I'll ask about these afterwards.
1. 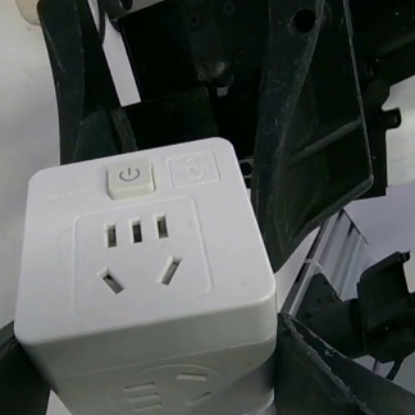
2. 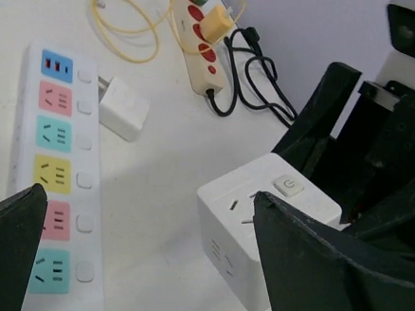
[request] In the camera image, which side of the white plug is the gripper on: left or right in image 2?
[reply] right
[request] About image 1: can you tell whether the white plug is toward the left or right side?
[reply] left
